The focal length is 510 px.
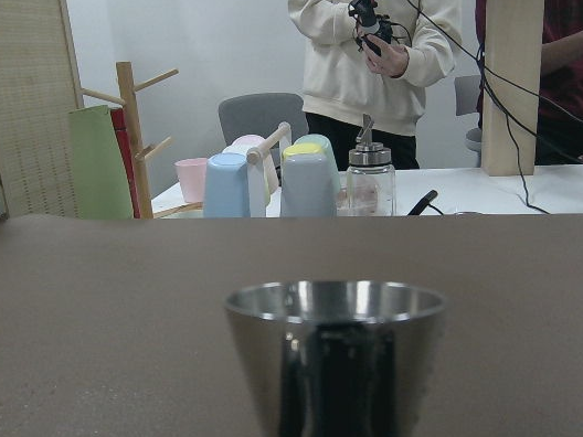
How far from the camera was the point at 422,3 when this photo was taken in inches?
55.73

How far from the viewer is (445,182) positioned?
110.2cm

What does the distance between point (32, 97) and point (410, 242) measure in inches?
54.91

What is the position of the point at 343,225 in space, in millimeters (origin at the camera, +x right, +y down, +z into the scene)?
(56, 8, 551)

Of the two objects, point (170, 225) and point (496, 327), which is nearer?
point (496, 327)

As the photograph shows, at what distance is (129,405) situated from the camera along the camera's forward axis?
285 millimetres

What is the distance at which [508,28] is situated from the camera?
103.4cm

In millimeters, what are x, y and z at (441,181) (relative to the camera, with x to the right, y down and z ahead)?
(324, -80, 1115)

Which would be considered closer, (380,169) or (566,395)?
(566,395)

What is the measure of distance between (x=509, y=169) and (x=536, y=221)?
637mm

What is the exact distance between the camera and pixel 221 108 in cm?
206.8

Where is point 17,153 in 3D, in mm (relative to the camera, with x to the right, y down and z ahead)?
(-785, -185, 1457)

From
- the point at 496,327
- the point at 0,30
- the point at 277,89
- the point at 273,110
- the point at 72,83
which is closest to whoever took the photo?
the point at 496,327

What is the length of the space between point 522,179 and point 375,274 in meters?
0.741

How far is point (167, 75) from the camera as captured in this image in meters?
0.814

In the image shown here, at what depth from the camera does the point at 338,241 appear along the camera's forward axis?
1.669 feet

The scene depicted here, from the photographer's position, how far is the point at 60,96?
5.305 ft

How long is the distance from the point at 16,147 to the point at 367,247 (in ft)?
4.300

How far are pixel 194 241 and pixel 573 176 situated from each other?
2.932ft

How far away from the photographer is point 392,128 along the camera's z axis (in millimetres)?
1562

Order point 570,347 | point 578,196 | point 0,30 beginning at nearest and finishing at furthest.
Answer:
point 570,347, point 578,196, point 0,30

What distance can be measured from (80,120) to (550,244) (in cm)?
54.5

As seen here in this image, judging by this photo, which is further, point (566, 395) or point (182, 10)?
point (182, 10)
